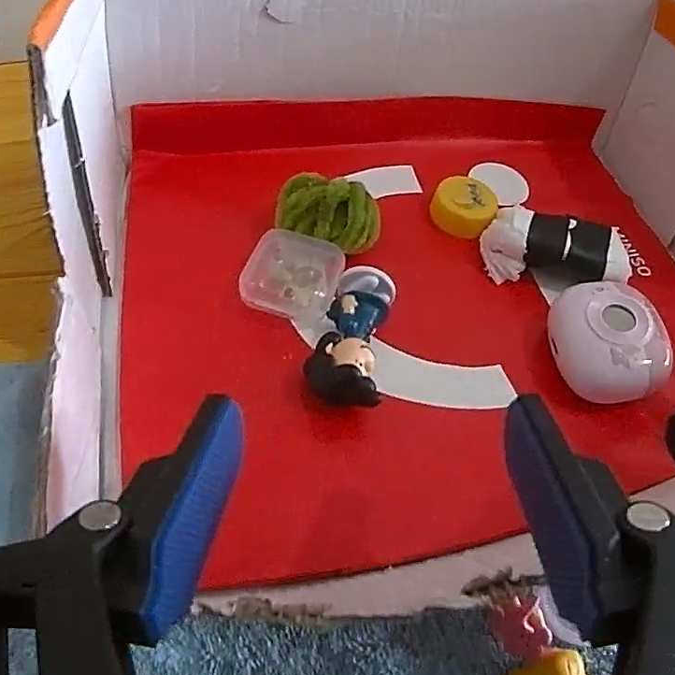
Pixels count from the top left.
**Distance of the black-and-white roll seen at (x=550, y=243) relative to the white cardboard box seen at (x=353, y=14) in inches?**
5.2

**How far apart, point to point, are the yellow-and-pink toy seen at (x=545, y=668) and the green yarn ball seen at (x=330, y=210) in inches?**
6.6

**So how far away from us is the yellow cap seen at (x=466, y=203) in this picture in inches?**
9.9

